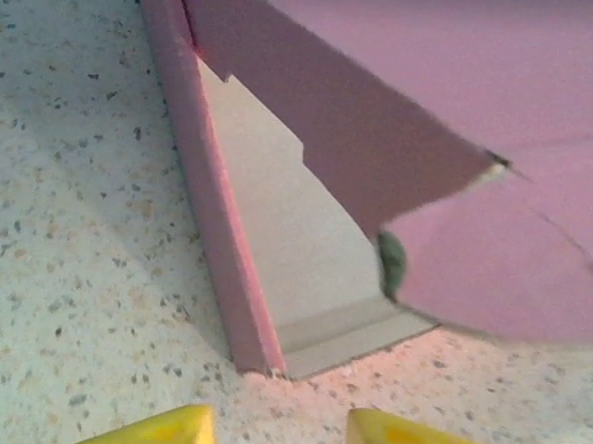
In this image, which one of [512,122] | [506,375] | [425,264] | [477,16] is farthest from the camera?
[506,375]

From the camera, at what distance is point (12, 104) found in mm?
149

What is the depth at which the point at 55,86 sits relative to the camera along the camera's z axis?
155 mm

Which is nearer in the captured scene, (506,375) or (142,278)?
(142,278)

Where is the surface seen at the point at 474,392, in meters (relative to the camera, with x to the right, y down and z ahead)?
(0.070, 0.068, 0.205)

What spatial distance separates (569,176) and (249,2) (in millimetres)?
79

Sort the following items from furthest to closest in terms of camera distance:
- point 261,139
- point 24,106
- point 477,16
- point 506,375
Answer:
point 506,375 > point 261,139 > point 24,106 > point 477,16

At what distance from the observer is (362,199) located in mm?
95

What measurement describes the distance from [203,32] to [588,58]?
0.093m

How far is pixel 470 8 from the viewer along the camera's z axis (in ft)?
0.437

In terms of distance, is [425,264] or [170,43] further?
[170,43]

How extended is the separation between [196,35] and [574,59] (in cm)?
9.5

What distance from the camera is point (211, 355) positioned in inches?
6.32

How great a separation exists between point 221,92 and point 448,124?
0.119 metres

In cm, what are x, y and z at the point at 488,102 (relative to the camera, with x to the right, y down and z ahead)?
(3.0, -1.9, 8.5)

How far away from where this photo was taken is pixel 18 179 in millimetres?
145

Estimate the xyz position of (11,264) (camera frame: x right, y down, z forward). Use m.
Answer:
(-0.079, 0.012, 0.140)

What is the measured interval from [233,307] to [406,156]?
8.8 cm

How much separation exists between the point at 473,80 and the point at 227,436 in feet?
0.406

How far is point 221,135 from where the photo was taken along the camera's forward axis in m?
0.177

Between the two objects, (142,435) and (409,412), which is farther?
(409,412)

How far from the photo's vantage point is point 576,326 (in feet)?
0.172

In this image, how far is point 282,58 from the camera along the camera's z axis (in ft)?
0.360
